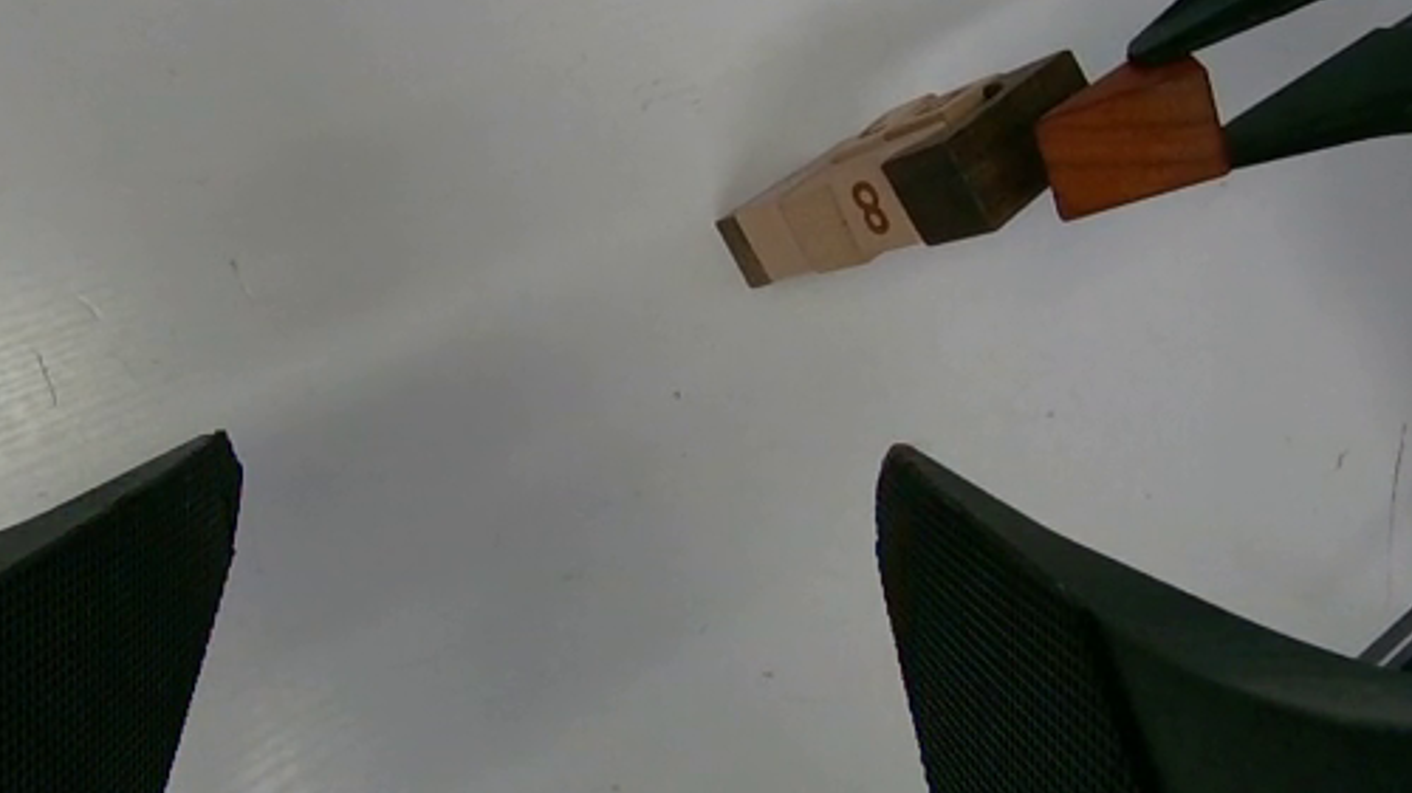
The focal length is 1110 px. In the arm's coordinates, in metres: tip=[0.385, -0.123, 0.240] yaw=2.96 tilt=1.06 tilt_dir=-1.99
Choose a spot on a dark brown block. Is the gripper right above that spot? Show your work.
Dark brown block: pixel (981, 153)
Going straight down, the gripper lands at: (316, 468)
Offset right in the image ≈ 0.159 m
Offset up in the image ≈ 0.087 m
Image right, in the arm's axes = (cos(yaw), sin(yaw)) = (cos(2.96), sin(2.96)) = (-0.984, 0.181)
Image up, in the arm's axes = (-sin(yaw), cos(yaw)) = (-0.181, -0.984)
Move = offset right * image right + offset up * image up = 0.159 * (-0.984, 0.181) + 0.087 * (-0.181, -0.984) = (-0.172, -0.057) m
Target = tip + move = (0.385, -0.123) + (-0.172, -0.057) = (0.213, -0.180) m
Length of the move = sqrt((-0.172)^2 + (-0.057)^2) = 0.181 m
Lined up (within 0.02 m)? 0.181 >= 0.02, so no
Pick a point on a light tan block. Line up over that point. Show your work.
Light tan block: pixel (826, 215)
Going straight down, the gripper lands at: (316, 468)
Offset right in the image ≈ 0.153 m
Offset up in the image ≈ 0.084 m
Image right, in the arm's axes = (cos(yaw), sin(yaw)) = (cos(2.96), sin(2.96)) = (-0.984, 0.181)
Image up, in the arm's axes = (-sin(yaw), cos(yaw)) = (-0.181, -0.984)
Move = offset right * image right + offset up * image up = 0.153 * (-0.984, 0.181) + 0.084 * (-0.181, -0.984) = (-0.166, -0.055) m
Target = tip + move = (0.385, -0.123) + (-0.166, -0.055) = (0.219, -0.178) m
Length of the move = sqrt((-0.166)^2 + (-0.055)^2) = 0.175 m
Lined up before the move (within 0.02 m)? 0.175 >= 0.02, so no
